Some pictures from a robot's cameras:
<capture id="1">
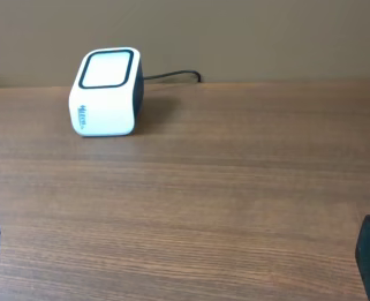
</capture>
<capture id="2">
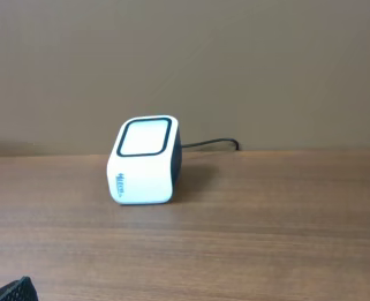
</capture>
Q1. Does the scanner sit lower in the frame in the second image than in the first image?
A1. yes

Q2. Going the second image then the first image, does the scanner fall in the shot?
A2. no

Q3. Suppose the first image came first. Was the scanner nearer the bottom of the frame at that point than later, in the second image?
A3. no

